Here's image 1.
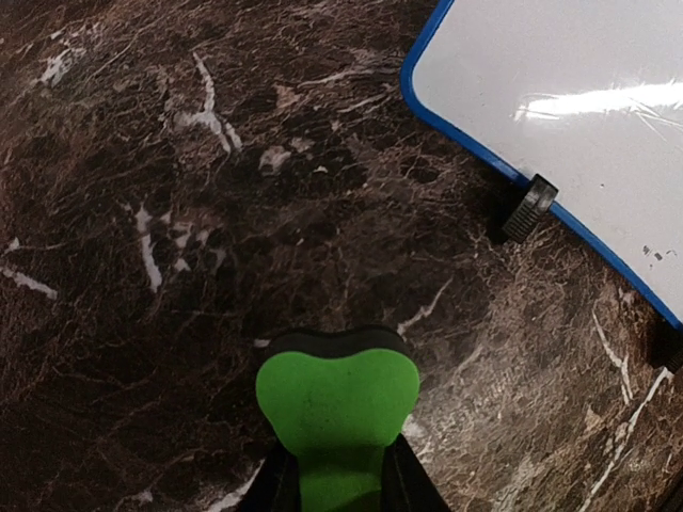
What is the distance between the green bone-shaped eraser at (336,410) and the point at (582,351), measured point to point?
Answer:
0.165 m
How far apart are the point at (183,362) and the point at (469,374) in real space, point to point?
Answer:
0.129 m
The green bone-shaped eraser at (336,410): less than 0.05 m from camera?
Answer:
no
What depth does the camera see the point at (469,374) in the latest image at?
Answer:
0.157 m
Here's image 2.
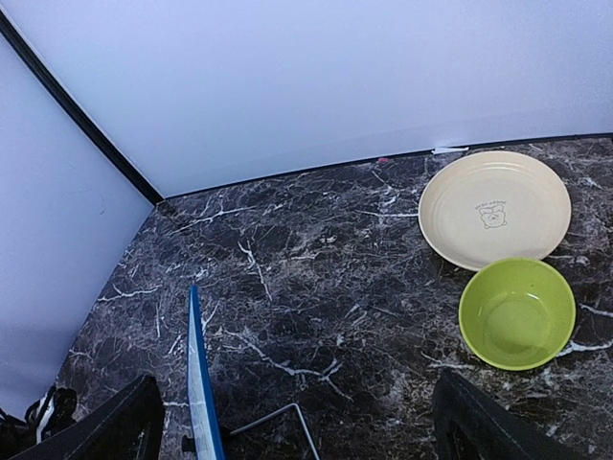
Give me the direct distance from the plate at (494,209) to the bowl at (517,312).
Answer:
0.153 m
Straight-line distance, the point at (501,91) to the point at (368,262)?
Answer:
0.334 m
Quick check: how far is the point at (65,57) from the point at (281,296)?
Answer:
0.804 m
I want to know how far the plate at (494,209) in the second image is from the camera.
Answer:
0.374 m
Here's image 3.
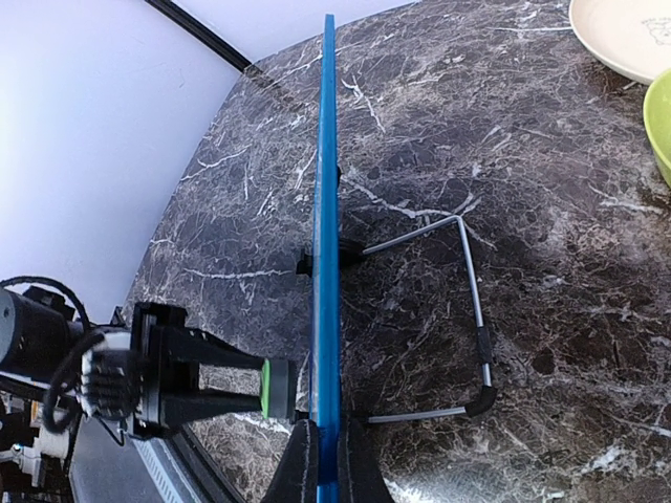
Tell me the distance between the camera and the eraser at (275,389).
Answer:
0.207 m
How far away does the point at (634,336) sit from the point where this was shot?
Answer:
0.161 m
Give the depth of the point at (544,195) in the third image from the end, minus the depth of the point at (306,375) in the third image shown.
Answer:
-0.183 m
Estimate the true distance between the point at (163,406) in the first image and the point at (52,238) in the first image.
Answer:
0.099 m
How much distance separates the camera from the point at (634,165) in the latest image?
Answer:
0.192 m
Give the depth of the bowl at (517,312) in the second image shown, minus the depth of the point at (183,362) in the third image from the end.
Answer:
0.131 m
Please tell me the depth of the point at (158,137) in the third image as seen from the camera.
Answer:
0.798 m
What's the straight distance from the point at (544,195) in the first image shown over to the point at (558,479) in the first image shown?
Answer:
0.156 m
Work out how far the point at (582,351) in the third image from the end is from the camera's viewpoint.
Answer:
0.167 m
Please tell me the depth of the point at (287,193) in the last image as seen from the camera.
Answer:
0.464 m
